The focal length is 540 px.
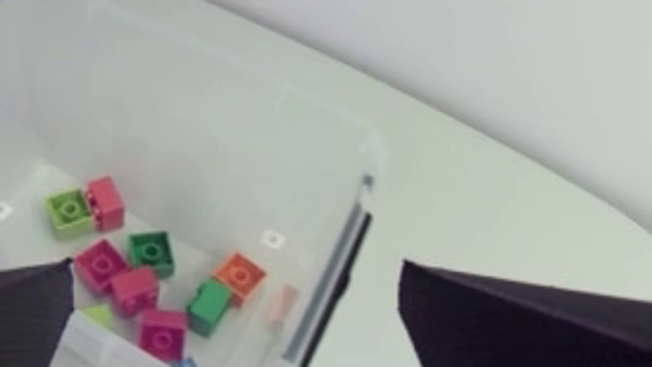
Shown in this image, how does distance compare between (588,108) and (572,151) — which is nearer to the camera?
(588,108)

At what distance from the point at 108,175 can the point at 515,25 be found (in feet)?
1.42

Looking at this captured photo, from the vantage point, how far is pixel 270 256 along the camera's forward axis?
14.87 inches

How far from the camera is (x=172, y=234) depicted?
41.3 cm

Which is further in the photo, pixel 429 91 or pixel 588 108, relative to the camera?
pixel 429 91

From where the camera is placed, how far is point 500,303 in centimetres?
7.5

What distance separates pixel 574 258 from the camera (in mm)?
551

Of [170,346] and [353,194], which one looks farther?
[170,346]

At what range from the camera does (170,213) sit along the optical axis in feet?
1.30

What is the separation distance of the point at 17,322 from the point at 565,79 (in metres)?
0.60

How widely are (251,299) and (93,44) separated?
0.740ft

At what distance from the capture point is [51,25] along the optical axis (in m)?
0.33

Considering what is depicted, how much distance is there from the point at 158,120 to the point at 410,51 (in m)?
0.36

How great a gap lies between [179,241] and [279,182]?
0.426 ft

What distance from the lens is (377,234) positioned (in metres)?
0.50

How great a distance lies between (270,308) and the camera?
0.42 meters

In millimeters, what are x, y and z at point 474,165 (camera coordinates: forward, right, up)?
(592, 167, 18)

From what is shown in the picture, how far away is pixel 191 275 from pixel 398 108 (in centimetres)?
31.6

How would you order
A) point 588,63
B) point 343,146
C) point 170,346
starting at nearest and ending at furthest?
point 343,146
point 170,346
point 588,63

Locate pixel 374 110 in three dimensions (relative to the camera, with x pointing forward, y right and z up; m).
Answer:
(0.599, 0.055, 0.080)

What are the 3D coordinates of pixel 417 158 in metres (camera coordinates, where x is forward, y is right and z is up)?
(0.573, 0.098, 0.026)

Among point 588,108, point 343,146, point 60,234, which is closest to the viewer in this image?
point 343,146

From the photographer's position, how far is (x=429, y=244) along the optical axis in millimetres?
506
